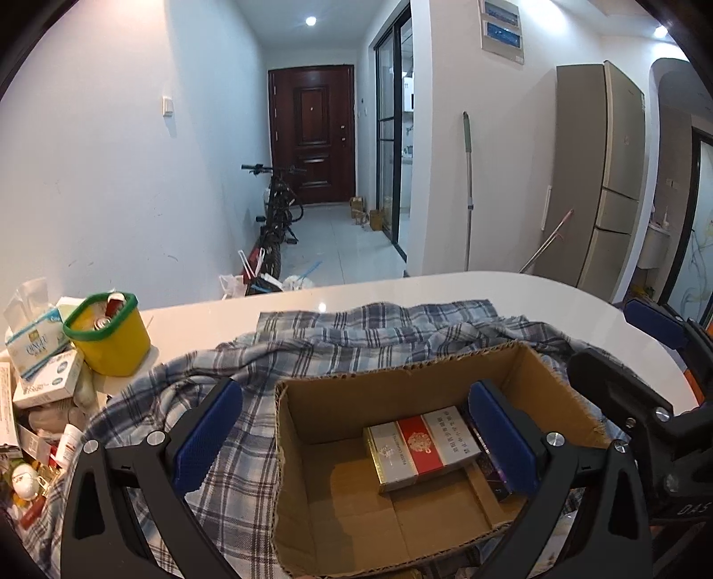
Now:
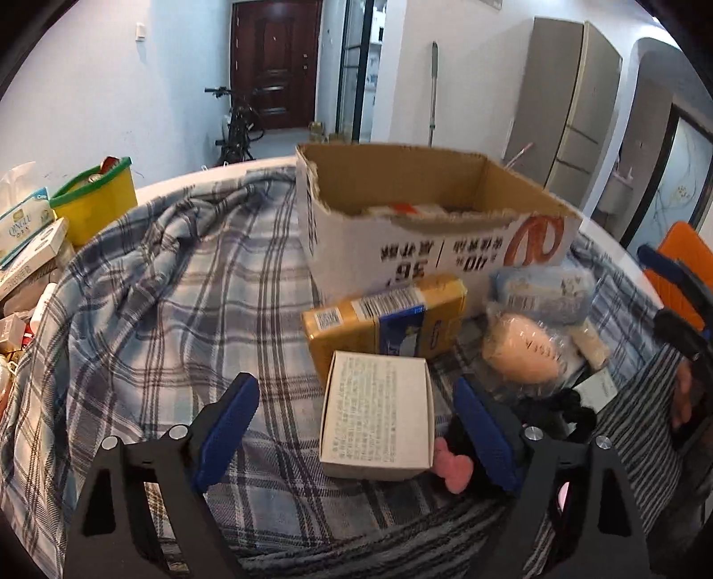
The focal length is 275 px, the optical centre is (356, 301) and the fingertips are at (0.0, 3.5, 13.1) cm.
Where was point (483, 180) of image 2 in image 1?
[515, 368]
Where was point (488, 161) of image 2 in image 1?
[522, 349]
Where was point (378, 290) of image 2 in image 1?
out of view
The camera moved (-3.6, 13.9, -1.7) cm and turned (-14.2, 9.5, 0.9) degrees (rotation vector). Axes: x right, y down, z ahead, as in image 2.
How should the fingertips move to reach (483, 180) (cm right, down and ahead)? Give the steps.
In image 1: (515, 368)
Lens distortion: too large to triangulate
Depth by eye: about 26.3 cm
Right of the camera: about 14.3 cm
Down from the camera: about -13.5 cm
From the fingertips = (right, down, depth) - fingertips = (14.3, -13.5, 26.3) - (0.0, 3.5, 13.1) = (14.3, -17.0, 13.2) cm
Between the fingers? no
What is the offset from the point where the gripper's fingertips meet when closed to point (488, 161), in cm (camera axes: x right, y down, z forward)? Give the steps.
In image 1: (522, 349)
Lens distortion: too large to triangulate
Depth by eye: about 24.9 cm
Right of the camera: about 14.6 cm
Down from the camera: about -15.4 cm
From the fingertips = (right, down, depth) - fingertips = (14.6, -15.4, 24.9) - (0.0, 3.5, 13.1) = (14.6, -18.9, 11.8) cm
Between the fingers? no
